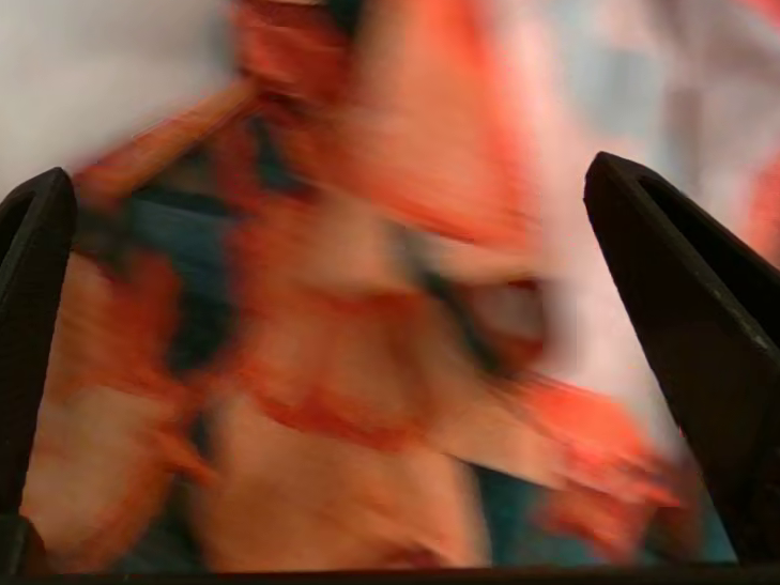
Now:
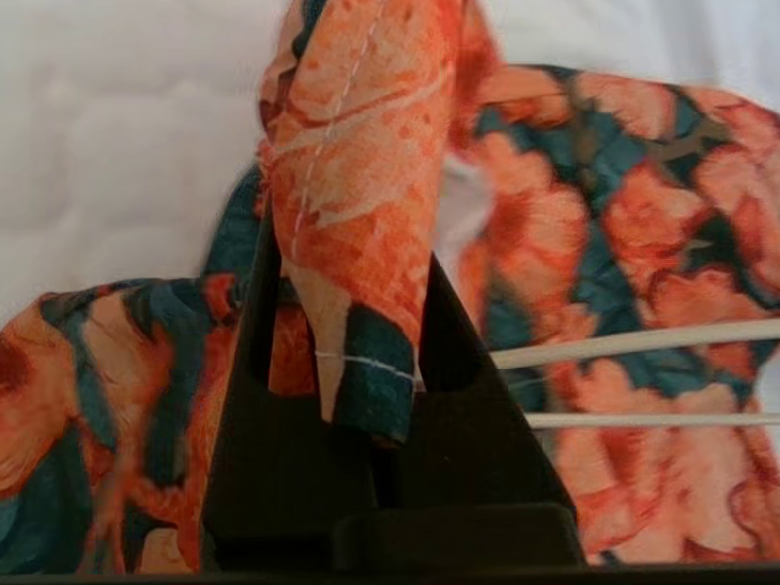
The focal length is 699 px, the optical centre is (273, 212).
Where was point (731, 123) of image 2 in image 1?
out of view
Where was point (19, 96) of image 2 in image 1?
out of view
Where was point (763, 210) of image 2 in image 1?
out of view
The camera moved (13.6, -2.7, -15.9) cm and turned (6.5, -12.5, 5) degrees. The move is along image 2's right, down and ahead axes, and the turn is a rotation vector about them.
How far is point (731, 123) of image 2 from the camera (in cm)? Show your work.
Same point in image 1: out of view, so can't triangulate
Depth ≈ 42.6 cm
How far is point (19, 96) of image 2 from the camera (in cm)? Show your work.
Same point in image 1: out of view, so can't triangulate
Depth ≈ 33.4 cm
